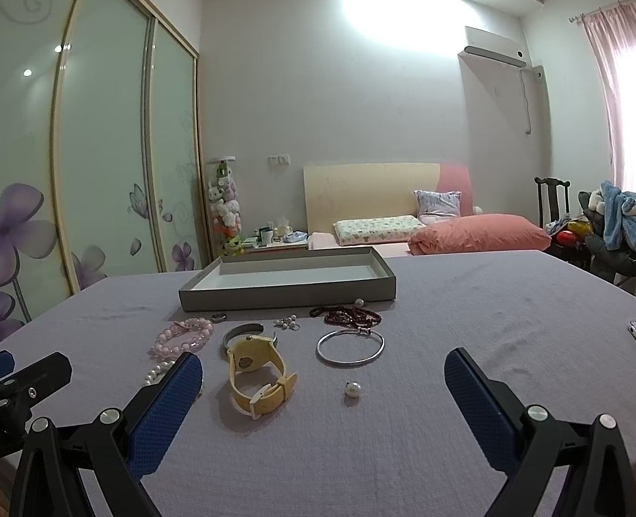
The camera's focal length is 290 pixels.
Relative to the camera, is the lilac-covered table seen at (466, 302) nearer than the yellow watch seen at (257, 373)?
A) Yes
B) No
=> B)
Relative to the camera, is the spot at pixel (341, 113) nearer than the grey tray seen at (287, 290)?
A) Yes
B) No
=> B)
Relative to the camera, is the spot at pixel (515, 405) nearer than the spot at pixel (211, 471)?
A) No
B) Yes
=> B)
Relative to the camera, is the spot at pixel (212, 297) nearer than the spot at pixel (377, 126)?
A) Yes
B) No
=> A)
Relative to the camera, is the spot at pixel (78, 335) nearer than the spot at pixel (548, 226)?
A) No
B) Yes
=> B)
